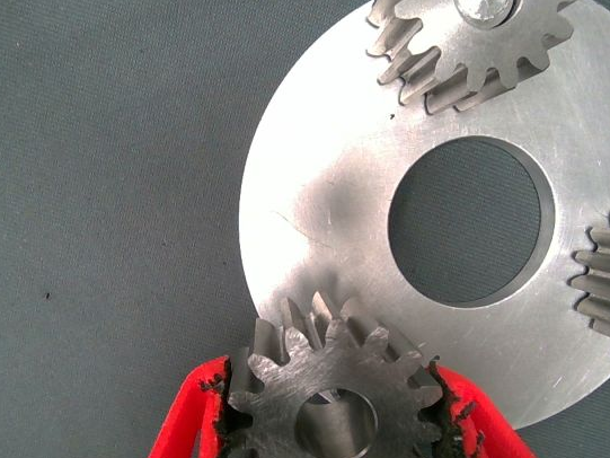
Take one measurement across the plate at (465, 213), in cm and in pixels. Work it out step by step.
Physical size ≈ 11.0 cm
Edges: (239, 213), (608, 213)
Apparent size = 608 - 239 = 369 px
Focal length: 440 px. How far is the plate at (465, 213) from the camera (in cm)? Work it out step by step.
Depth = focal length · physical size / apparent size = 440 · 11.0 / 369 = 13.1 cm
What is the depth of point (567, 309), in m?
0.136
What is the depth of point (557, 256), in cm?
13.3
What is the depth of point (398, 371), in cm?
8.0
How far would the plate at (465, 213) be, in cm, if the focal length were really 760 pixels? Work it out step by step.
Depth = focal length · physical size / apparent size = 760 · 11.0 / 369 = 22.7 cm
